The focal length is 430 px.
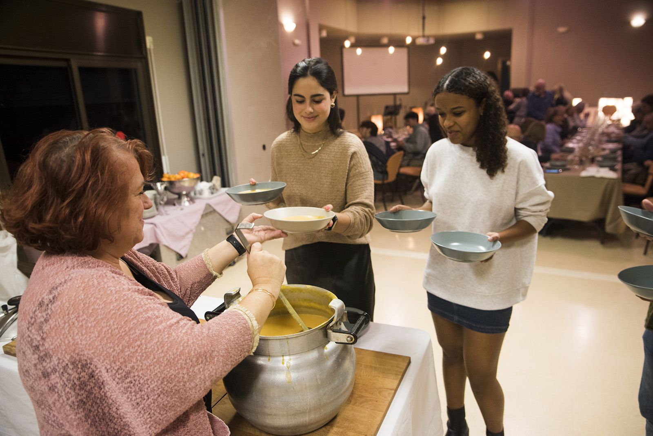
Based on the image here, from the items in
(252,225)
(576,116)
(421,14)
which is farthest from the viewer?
(421,14)

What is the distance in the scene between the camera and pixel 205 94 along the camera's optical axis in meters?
4.05

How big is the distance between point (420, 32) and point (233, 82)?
5511mm

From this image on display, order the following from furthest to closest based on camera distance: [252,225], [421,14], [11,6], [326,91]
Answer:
1. [421,14]
2. [11,6]
3. [326,91]
4. [252,225]

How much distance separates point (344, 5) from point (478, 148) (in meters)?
6.23

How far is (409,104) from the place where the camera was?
9508 millimetres

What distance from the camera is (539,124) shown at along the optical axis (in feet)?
14.9

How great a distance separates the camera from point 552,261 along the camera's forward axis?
3727 millimetres

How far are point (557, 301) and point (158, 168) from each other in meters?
3.47

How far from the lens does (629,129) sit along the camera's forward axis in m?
5.60

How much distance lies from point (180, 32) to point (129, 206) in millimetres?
4021

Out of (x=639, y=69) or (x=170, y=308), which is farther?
(x=639, y=69)

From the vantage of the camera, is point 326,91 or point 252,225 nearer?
point 252,225

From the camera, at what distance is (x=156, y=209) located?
3258 mm

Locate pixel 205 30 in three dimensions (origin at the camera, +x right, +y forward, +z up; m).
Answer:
(-1.08, 3.89, 1.68)

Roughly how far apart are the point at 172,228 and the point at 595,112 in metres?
7.15

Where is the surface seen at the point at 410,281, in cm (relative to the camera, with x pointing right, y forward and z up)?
(67, 345, -50)

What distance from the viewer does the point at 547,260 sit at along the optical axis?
3.75m

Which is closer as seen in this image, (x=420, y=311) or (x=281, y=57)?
(x=420, y=311)

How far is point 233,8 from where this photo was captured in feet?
12.0

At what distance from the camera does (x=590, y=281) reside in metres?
3.29

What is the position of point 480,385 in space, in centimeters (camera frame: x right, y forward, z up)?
(52, 146, -57)

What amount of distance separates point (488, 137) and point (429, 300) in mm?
616
